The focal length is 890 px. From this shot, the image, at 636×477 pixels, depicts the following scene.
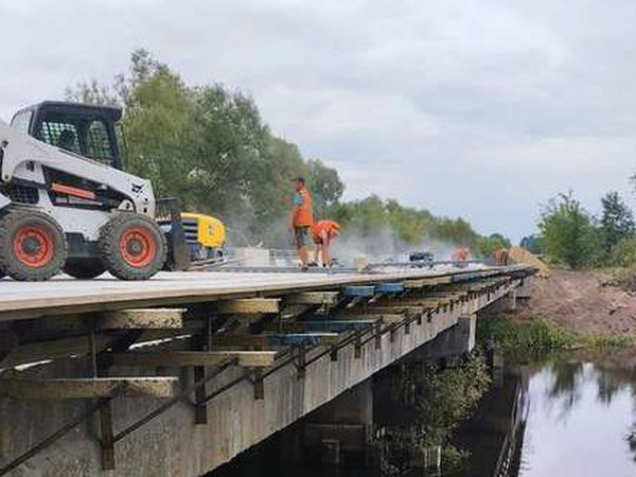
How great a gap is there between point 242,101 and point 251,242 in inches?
342

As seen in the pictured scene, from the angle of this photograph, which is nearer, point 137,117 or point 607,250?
point 137,117

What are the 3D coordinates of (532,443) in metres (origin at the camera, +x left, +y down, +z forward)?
(-5.68, 5.43, 23.52)

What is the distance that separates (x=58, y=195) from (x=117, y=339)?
5796mm

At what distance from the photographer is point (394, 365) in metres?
25.6

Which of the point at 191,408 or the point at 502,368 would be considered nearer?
the point at 191,408

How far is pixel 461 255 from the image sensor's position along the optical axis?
4564 centimetres

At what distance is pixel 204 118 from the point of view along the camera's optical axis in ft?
171

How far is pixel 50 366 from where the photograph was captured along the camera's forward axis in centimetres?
583

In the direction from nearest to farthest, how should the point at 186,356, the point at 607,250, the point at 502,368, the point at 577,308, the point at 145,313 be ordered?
the point at 145,313 → the point at 186,356 → the point at 502,368 → the point at 577,308 → the point at 607,250

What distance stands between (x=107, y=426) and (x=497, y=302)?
39.4 m

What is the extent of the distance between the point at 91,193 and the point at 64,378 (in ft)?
22.3

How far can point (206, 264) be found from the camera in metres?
23.6

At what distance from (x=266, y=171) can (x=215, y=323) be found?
46699mm

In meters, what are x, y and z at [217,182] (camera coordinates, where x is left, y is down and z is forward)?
(5.96, -3.31, 52.61)

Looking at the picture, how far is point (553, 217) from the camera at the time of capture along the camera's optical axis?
6913 centimetres

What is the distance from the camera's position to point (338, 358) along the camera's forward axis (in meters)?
12.2

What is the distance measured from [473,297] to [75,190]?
16.3 meters

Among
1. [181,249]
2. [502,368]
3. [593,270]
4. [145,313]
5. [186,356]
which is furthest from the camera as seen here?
[593,270]

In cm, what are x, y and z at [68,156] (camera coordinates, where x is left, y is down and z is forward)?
(330, -109, 1167)

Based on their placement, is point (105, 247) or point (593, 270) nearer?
point (105, 247)

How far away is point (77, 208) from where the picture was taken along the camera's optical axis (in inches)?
467

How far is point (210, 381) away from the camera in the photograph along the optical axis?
7909 millimetres
